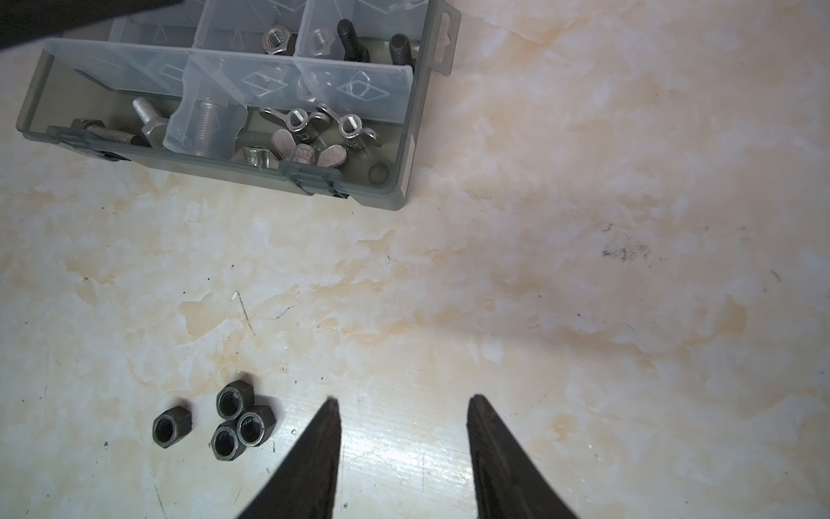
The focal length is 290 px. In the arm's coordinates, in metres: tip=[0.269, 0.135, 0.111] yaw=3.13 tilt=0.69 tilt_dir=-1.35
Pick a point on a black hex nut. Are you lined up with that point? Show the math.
Black hex nut: pixel (234, 398)
Spot straight below the gripper: (430, 361)
Gap right in the picture ≈ -0.138 m
Gap up in the picture ≈ -0.026 m
Picture right, in the arm's axes = (cos(yaw), sin(yaw)) = (cos(3.13), sin(3.13)) = (-1.000, 0.012)
Picture up, in the arm's axes = (-sin(yaw), cos(yaw)) = (-0.012, -1.000)
Move = gap right · picture right + gap up · picture up = -0.138 · (-1.000, 0.012) + (-0.026) · (-0.012, -1.000) = (0.138, 0.024) m
Target = tip + move = (0.269, 0.135) + (0.138, 0.024) = (0.407, 0.159) m
Length of the move = √(0.138² + 0.024²) = 0.140 m
Lined up (within 0.02 m)? 0.140 ≥ 0.02, so no
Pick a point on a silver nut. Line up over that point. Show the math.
Silver nut: pixel (278, 35)
Spot straight below the gripper: (430, 361)
Gap right in the picture ≈ -0.116 m
Gap up in the picture ≈ 0.235 m
Picture right, in the arm's axes = (cos(yaw), sin(yaw)) = (cos(3.13), sin(3.13)) = (-1.000, 0.012)
Picture up, in the arm's axes = (-sin(yaw), cos(yaw)) = (-0.012, -1.000)
Move = gap right · picture right + gap up · picture up = -0.116 · (-1.000, 0.012) + 0.235 · (-0.012, -1.000) = (0.113, -0.236) m
Target = tip + move = (0.269, 0.135) + (0.113, -0.236) = (0.382, -0.101) m
Length of the move = √(0.113² + (-0.236)²) = 0.262 m
Lined up to begin with (within 0.02 m)? 0.262 ≥ 0.02, so no
